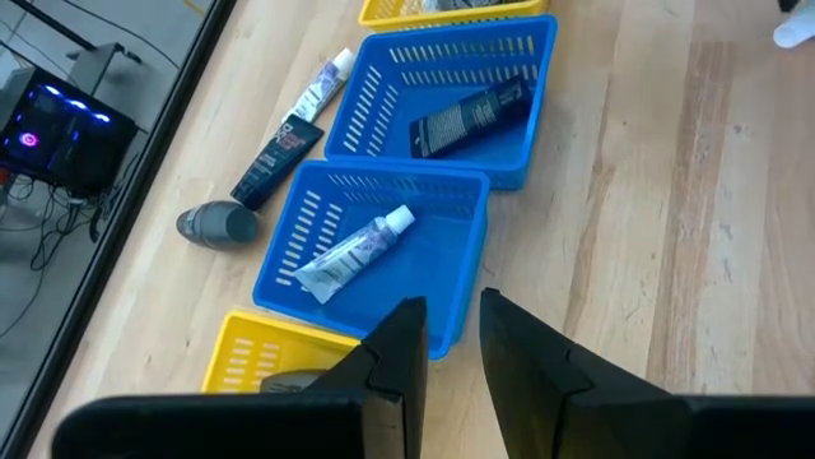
how far forward must the claw go to be level with the white tube at (324, 276)
~188 mm

Tell me the sideways distance I'd have to cover to line up with the white tube at (324, 276).
Left by 77 mm

